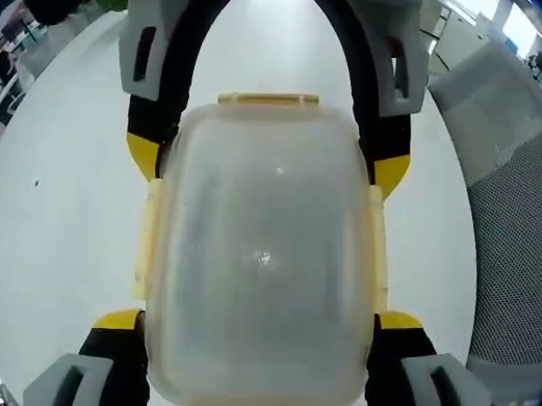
**Question:** I want to know how far point 133,214 is from the camera.
[a] 11 cm [b] 17 cm [c] 4 cm [d] 6 cm
**Answer:** b

**Question:** I want to know how far point 82,211 is from the camera.
[a] 18 cm [b] 8 cm [c] 79 cm [d] 37 cm
**Answer:** a

**Question:** I want to know how far point 442,305 is from the camera.
[a] 14 cm [b] 7 cm
**Answer:** a

**Question:** I want to know how far point 434,247 is from the camera.
[a] 23 cm [b] 16 cm
**Answer:** b

**Question:** I want to know how far point 232,86 is from the camera.
[a] 12 cm [b] 23 cm
**Answer:** b

